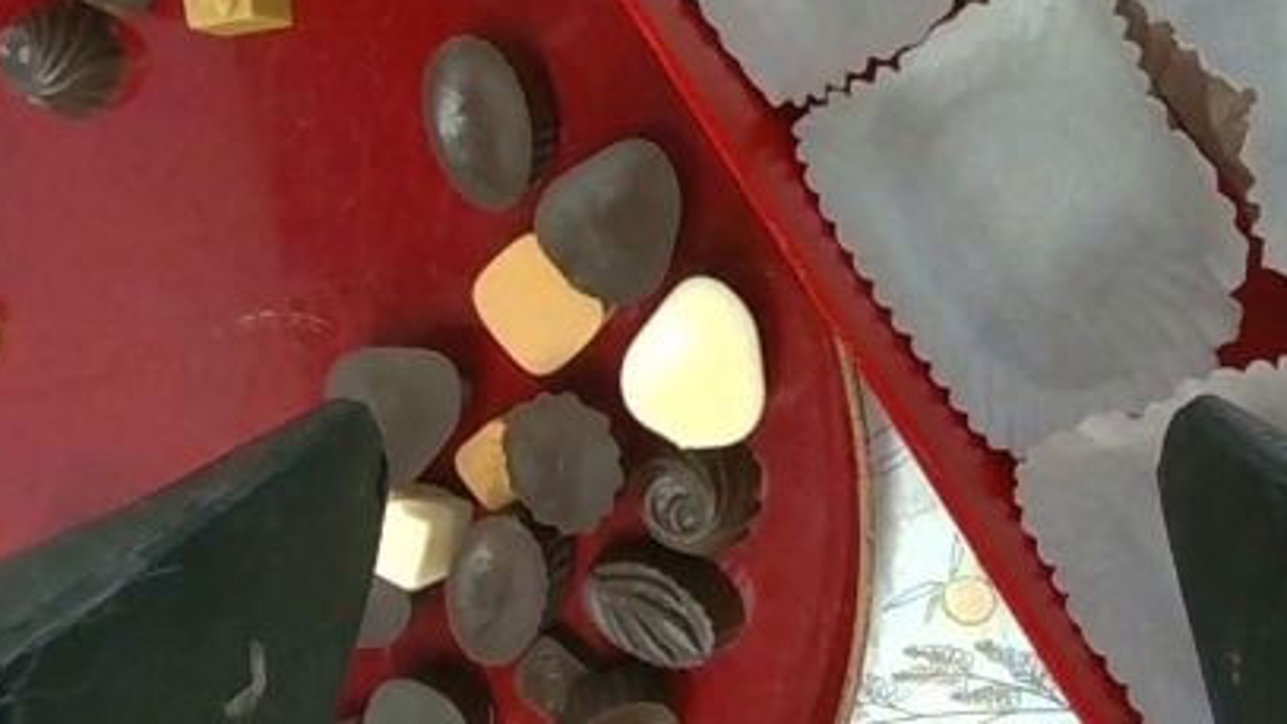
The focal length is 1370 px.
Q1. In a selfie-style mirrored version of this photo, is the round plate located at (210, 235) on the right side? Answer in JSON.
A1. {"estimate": "yes"}

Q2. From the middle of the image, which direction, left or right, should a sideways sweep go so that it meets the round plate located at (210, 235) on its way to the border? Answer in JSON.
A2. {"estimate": "left"}

